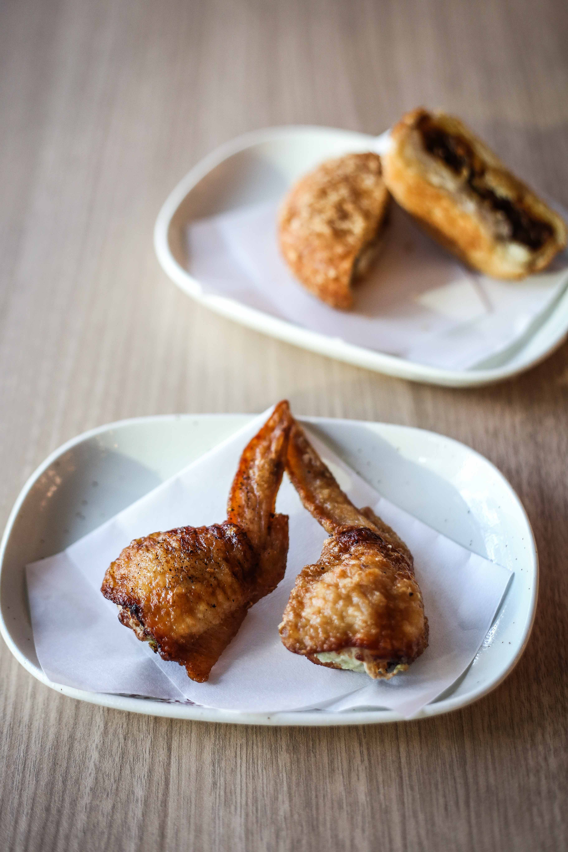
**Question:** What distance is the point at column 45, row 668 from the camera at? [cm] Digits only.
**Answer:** 29.9

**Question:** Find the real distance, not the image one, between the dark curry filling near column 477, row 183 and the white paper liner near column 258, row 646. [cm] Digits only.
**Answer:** 26.0

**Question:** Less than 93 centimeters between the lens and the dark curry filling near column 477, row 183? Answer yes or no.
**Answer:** Yes.

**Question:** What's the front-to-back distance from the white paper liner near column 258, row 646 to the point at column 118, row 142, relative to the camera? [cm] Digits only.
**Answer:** 23.3

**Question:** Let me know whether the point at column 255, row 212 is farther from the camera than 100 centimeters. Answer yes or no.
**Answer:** No.

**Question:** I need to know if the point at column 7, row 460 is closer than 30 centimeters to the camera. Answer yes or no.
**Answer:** No.

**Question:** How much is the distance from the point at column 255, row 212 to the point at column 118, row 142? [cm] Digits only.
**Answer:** 13.2

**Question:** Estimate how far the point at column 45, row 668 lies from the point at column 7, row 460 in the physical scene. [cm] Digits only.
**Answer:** 12.6

